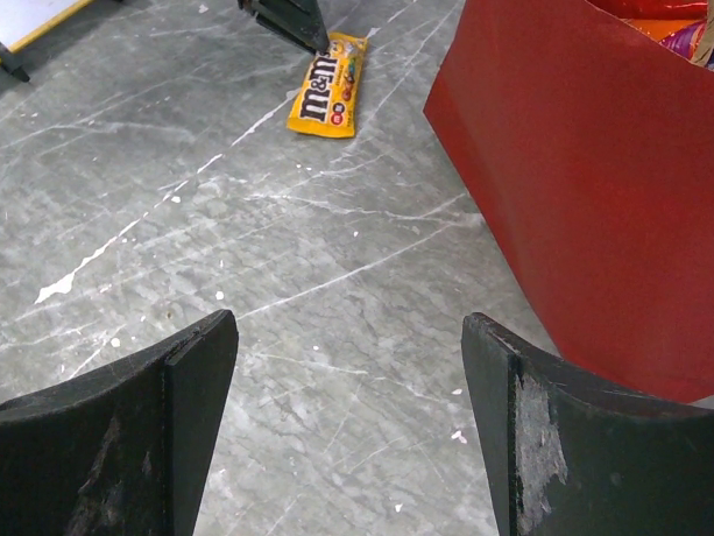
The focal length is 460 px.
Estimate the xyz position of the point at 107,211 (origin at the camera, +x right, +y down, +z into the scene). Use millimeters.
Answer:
(-239, -54, 441)

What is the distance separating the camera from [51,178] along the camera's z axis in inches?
18.10

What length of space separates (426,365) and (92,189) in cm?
36.2

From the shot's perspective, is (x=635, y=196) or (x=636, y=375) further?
(x=636, y=375)

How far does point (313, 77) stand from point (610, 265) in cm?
34.3

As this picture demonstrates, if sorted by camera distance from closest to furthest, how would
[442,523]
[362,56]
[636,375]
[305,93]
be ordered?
[636,375] < [442,523] < [305,93] < [362,56]

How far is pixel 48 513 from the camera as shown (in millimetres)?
65

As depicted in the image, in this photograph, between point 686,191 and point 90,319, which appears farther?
point 90,319

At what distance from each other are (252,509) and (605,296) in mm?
281

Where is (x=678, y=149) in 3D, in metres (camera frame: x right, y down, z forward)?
(0.108, -0.040, 0.150)

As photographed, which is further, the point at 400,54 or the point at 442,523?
the point at 400,54

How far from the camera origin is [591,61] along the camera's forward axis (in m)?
0.155

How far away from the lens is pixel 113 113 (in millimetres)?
486

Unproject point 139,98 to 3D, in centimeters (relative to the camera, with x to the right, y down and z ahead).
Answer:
(-23.4, -18.2, 49.2)

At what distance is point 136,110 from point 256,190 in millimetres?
174

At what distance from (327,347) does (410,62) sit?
0.317 meters

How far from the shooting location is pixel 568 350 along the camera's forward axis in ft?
1.017

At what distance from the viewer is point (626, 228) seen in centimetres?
19.5

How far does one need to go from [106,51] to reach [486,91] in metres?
0.466

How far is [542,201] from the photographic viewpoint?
0.239 metres

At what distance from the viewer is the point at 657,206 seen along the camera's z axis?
0.174m

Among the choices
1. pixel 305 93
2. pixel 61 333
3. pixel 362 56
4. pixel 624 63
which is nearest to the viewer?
pixel 624 63

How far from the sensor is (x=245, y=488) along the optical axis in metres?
0.342
